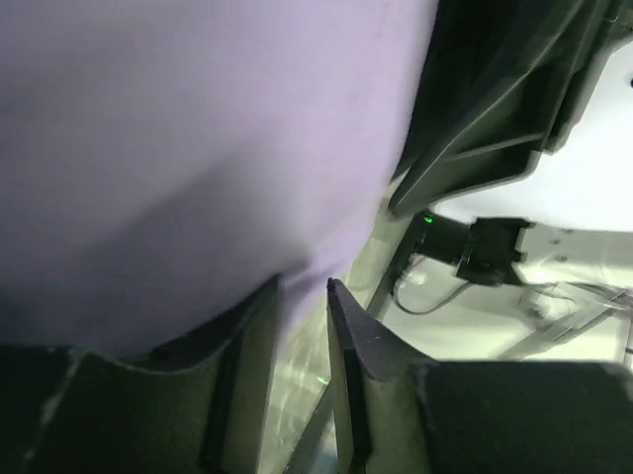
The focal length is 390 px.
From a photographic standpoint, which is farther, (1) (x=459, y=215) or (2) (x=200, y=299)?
(1) (x=459, y=215)

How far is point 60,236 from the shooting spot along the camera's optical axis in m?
0.075

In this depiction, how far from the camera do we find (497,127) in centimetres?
17.6

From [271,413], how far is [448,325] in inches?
42.97

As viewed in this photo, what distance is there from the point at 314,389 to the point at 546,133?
9.82 inches

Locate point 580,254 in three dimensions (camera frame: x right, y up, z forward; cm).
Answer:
(29.2, -1.6, 42.2)

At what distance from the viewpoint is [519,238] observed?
471 mm

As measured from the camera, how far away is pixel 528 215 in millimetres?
824

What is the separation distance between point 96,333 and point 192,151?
4.8cm

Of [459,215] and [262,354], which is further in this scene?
[459,215]

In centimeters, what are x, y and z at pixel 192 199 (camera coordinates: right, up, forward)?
(-3.2, 1.0, 10.1)

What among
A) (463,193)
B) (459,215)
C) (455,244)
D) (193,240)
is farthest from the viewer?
(459,215)

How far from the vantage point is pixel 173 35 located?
80 millimetres

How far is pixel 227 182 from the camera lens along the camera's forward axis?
11.0cm

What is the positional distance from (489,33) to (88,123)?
0.512ft

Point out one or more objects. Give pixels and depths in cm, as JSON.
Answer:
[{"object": "lavender cloth", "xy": [199, 129], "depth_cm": 9.5}]

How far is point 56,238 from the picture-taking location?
7.4 cm

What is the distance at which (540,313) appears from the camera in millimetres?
1006
